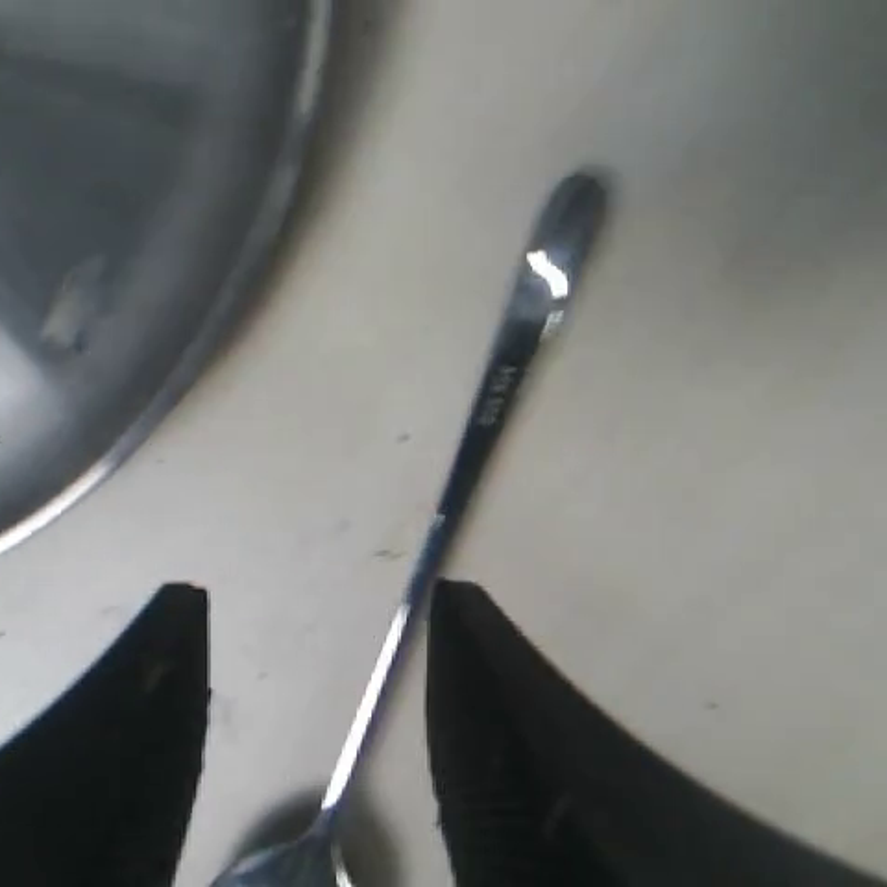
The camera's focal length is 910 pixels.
Find the offset of the spoon from the fingertip point, expressed in the gripper frame. Answer in cm.

Left 0.2 cm, down 9.3 cm and forward 5.4 cm

